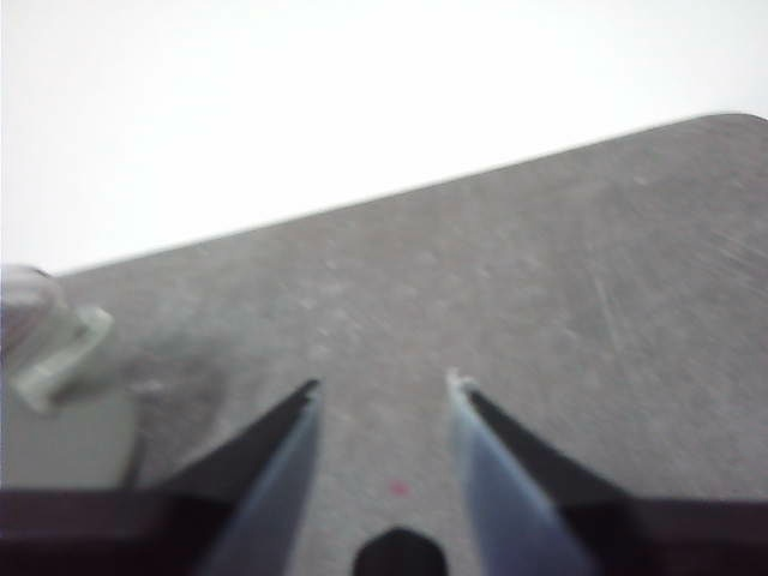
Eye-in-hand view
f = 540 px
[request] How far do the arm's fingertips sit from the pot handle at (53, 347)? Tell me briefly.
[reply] Measured from the fingertips, the pot handle at (53, 347) is 27.5cm away.
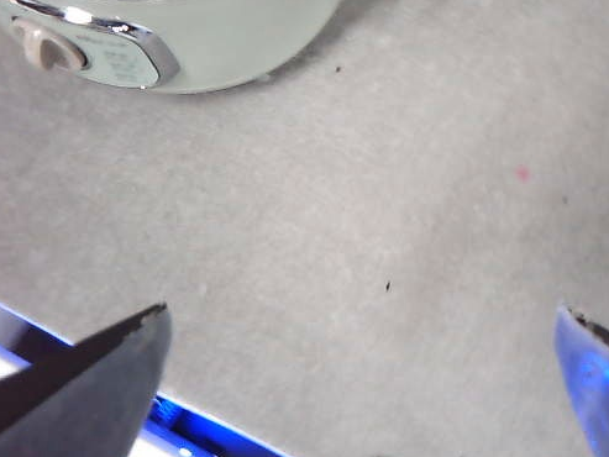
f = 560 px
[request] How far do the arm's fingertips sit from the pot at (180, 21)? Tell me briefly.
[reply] Measured from the fingertips, the pot at (180, 21) is 22.7cm away.
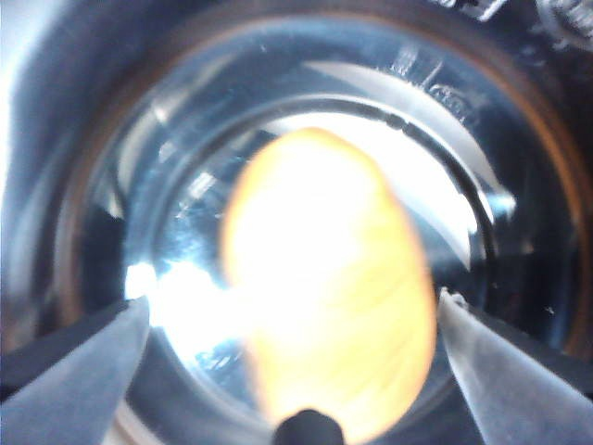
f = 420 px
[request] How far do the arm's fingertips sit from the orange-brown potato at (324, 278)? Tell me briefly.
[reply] Measured from the fingertips, the orange-brown potato at (324, 278) is 2.9cm away.
